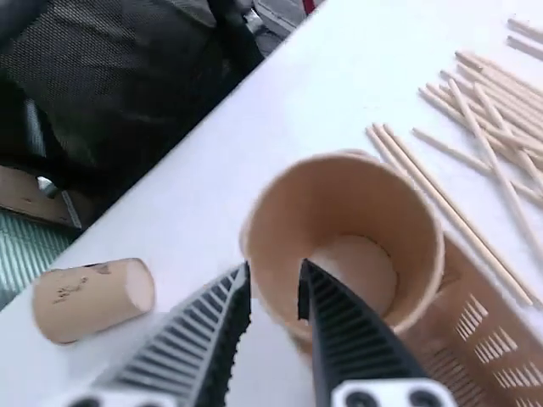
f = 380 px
Seen from the camera, the spot at 25,298 lies at a depth of 41 cm.
In this photo, of the spot at 339,288 and the spot at 467,309, the one closer to the camera is the spot at 339,288.
Seen from the camera, the spot at 311,55 lies at a depth of 36 cm.
